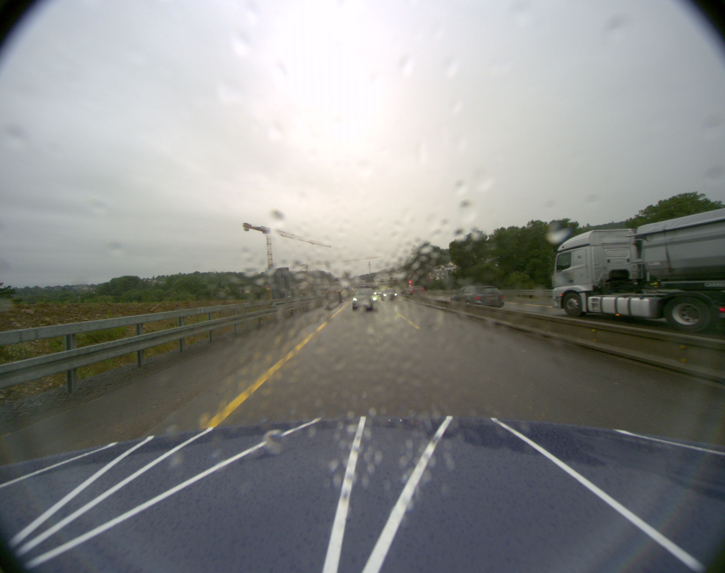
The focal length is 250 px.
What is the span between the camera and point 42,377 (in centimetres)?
373

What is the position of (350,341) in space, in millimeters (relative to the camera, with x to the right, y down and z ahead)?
(-413, 1621, 7921)

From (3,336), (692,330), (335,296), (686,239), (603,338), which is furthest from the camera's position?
(335,296)

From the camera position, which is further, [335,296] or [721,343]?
[335,296]

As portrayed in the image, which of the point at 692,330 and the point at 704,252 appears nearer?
the point at 704,252

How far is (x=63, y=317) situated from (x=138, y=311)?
144 inches

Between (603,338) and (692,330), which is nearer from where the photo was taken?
(603,338)

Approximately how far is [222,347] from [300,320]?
5849 mm

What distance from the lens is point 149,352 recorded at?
5.49 meters

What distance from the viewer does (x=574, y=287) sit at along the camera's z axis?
11022 mm

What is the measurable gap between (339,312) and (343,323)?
5238 mm

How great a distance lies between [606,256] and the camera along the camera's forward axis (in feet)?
31.2

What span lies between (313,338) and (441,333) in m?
4.35

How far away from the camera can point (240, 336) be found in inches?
389

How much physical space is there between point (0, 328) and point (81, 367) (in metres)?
8.52

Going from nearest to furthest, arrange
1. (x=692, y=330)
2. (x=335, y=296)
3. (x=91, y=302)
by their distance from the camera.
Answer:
(x=692, y=330)
(x=91, y=302)
(x=335, y=296)

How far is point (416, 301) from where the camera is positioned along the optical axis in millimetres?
23202

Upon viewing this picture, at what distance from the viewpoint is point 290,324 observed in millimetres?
12333

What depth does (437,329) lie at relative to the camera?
9.60 m

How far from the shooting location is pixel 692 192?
7609 centimetres

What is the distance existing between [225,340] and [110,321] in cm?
642

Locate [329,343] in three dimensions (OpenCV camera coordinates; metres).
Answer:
(-1.04, 1.66, 7.74)

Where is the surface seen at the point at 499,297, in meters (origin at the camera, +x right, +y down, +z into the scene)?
(6.71, 0.42, 12.57)
